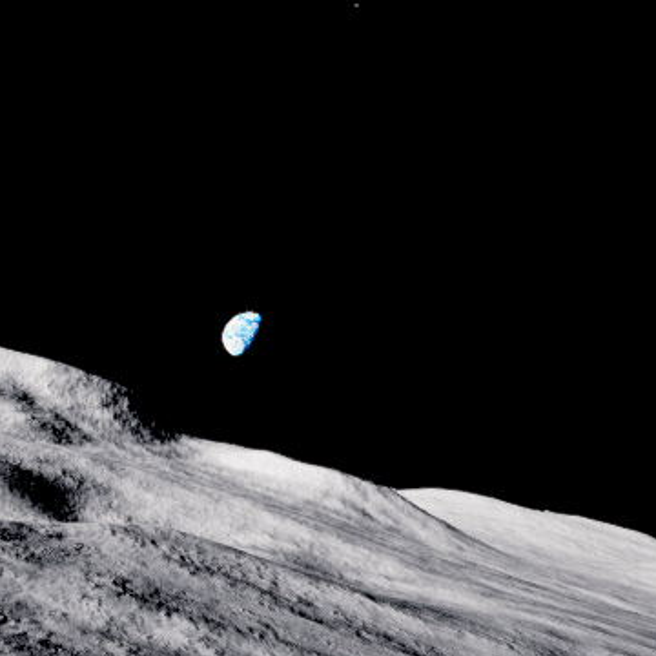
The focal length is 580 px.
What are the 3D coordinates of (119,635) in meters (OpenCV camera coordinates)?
(-10.21, 15.26, 25.81)

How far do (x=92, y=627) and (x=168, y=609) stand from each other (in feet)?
27.6

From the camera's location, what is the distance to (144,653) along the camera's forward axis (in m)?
22.4

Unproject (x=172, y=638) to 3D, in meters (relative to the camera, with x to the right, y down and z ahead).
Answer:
(-7.95, 16.08, 27.09)

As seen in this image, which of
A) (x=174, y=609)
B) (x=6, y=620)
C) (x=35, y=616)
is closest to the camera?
(x=6, y=620)

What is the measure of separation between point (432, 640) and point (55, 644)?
120ft

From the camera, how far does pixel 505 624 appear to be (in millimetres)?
72814

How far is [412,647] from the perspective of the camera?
42.8 metres

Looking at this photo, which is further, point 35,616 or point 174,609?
point 174,609

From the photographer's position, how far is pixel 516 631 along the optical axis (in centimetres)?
6668

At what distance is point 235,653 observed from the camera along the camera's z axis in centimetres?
2742

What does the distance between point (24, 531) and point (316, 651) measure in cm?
2986

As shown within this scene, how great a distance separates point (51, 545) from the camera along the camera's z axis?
44.4m

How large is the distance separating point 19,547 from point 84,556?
5.21m

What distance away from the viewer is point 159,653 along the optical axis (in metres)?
23.3

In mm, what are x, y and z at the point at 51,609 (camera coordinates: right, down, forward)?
(-14194, 14719, 26976)

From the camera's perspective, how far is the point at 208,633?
30145 mm

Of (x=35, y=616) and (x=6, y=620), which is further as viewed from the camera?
(x=35, y=616)

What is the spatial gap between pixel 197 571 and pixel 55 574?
55.9 ft

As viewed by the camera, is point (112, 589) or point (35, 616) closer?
point (35, 616)

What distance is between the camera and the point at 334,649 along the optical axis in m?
34.4

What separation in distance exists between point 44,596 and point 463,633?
4249 centimetres

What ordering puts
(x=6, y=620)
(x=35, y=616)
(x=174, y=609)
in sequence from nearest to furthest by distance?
(x=6, y=620) → (x=35, y=616) → (x=174, y=609)
